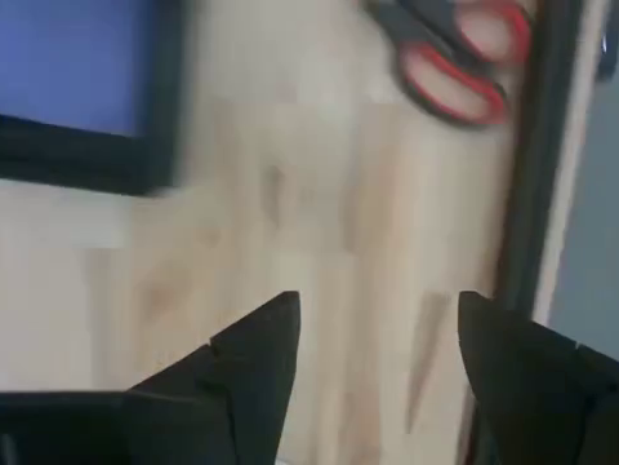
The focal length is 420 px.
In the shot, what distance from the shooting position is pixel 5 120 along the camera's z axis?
0.22 m

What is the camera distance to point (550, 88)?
0.753 ft

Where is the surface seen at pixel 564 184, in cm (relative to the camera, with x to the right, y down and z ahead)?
(15.2, -2.9, 23.9)

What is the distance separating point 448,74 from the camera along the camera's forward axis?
0.24 meters

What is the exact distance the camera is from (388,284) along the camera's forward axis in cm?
26.2

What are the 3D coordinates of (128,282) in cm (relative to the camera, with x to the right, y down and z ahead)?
(-10.4, 2.9, 24.9)

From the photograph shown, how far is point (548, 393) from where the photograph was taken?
6.5 centimetres

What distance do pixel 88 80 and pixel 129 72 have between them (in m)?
0.02

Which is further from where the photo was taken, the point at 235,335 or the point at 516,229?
the point at 516,229

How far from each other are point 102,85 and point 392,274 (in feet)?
0.62

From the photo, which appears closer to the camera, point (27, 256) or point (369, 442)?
point (27, 256)

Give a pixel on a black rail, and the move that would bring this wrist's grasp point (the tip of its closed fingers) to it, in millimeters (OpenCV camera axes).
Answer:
[525, 194], offset (113, -42, 138)

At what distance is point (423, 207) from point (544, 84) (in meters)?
0.10

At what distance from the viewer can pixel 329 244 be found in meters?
0.25

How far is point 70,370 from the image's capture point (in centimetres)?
25.7

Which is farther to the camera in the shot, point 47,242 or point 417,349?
point 417,349

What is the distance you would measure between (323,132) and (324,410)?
0.586ft

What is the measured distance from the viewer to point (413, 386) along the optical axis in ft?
0.91
